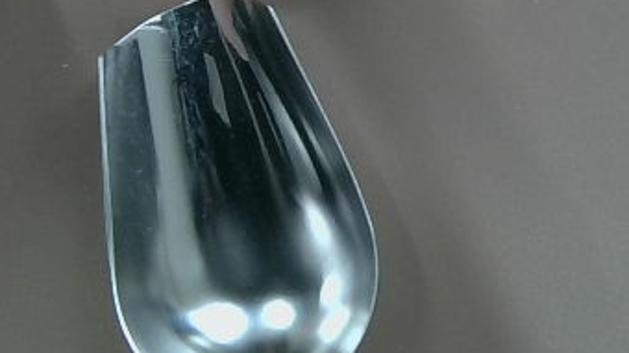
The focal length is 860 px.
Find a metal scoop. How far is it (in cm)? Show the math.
Pixel: (239, 231)
Edges: (113, 278), (374, 244)
Apparent size = √((374 - 113)² + (278 - 244)²) = 263 px
Physical size ≈ 9.5 cm
Depth = focal length × physical size / apparent size = 860 × 9.5 / 263 = 31.1 cm
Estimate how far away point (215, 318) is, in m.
0.306
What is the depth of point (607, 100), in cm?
30.7
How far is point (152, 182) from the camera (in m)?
0.307
